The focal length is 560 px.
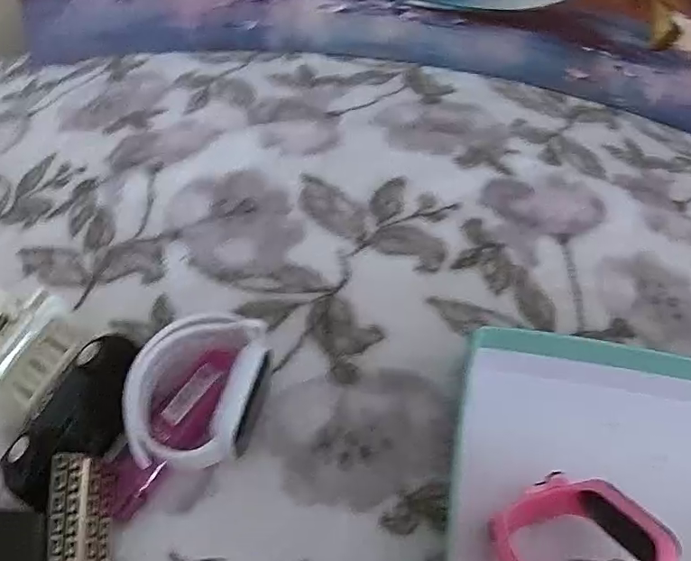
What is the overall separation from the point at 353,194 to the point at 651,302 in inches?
6.32

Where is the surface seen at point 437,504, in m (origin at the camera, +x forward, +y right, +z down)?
(0.189, 0.034, 0.082)

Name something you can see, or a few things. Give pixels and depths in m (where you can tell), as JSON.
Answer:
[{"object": "pink watch", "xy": [585, 544], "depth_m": 0.177}, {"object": "patterned block", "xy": [79, 554], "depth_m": 0.152}, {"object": "teal-rimmed tray", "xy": [467, 455]}, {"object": "floral cloth", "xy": [234, 202], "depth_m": 0.277}, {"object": "white watch", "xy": [202, 392], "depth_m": 0.205}]

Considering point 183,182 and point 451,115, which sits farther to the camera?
point 451,115

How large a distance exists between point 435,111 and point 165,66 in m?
0.189

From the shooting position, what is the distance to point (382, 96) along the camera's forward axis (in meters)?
0.335

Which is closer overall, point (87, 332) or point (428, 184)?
point (87, 332)

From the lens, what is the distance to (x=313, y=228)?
265 mm

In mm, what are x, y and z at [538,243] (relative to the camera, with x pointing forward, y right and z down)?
(268, 96, -22)

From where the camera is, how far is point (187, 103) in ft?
1.086

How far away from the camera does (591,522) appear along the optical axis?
18.2 centimetres

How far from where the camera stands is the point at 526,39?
0.335 m

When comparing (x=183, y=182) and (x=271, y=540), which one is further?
(x=183, y=182)

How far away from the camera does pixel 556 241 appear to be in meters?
0.269

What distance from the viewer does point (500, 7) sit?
1.063 feet

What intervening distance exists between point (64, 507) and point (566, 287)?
233mm

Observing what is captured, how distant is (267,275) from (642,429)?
17.8 cm

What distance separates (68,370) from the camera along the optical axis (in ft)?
0.622
